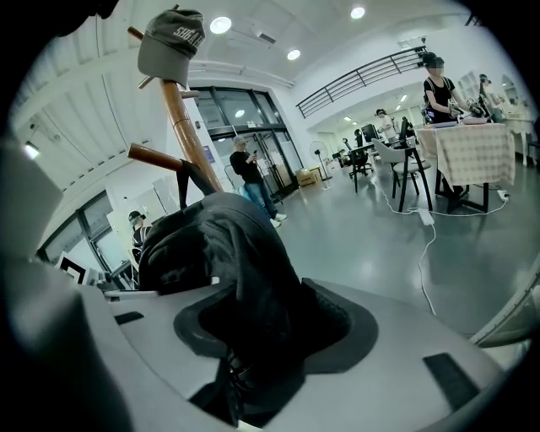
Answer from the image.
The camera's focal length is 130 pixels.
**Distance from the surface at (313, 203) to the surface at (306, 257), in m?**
~1.58 m

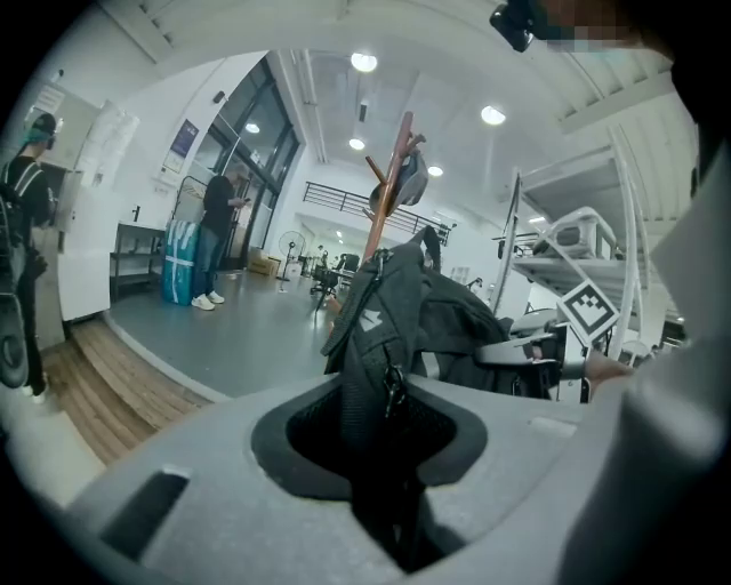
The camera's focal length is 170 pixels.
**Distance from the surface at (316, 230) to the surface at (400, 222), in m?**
~3.09 m

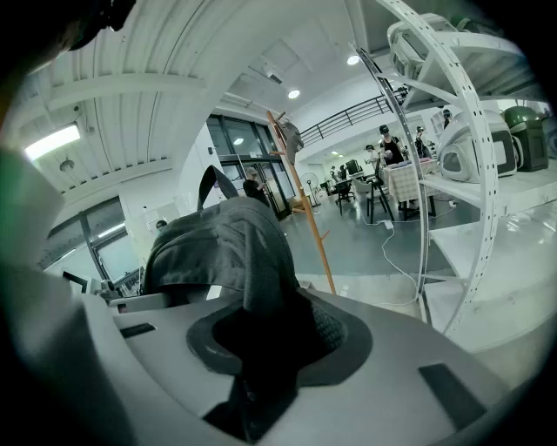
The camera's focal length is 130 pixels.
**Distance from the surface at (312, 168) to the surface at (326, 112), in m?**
~2.72 m

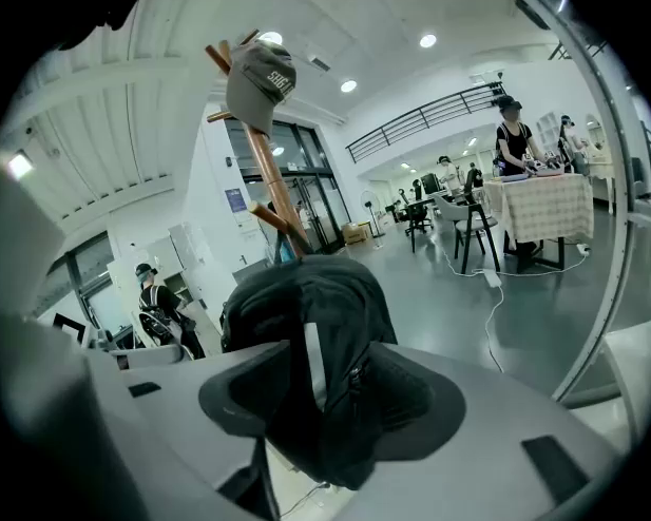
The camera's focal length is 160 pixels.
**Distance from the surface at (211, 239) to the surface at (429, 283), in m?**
~3.04 m

